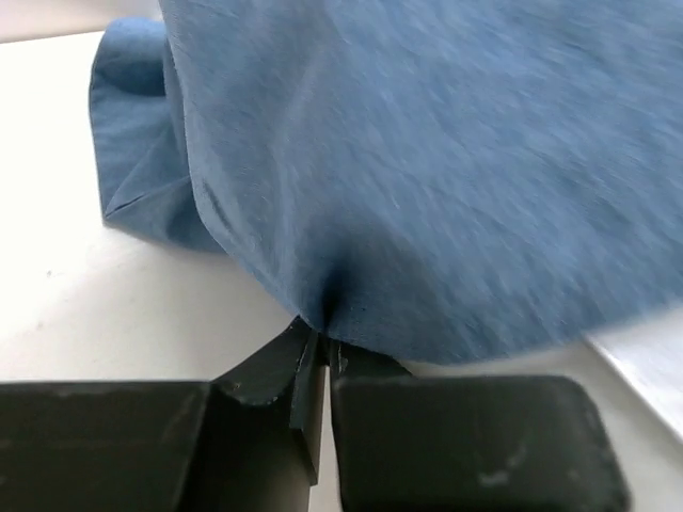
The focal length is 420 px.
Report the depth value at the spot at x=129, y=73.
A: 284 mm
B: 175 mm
A

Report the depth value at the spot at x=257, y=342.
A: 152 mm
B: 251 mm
B

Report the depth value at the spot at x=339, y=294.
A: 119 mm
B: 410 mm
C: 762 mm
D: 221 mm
A

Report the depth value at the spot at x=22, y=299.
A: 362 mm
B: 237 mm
B

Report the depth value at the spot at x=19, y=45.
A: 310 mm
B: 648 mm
A

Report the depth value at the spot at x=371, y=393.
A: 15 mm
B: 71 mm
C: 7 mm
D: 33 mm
D

